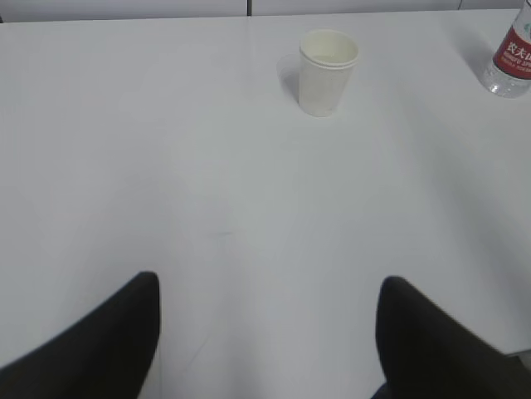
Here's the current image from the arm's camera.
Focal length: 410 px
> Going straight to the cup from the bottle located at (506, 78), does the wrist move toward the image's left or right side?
Left.
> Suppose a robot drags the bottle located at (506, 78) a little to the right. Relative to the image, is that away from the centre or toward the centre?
Away from the centre.
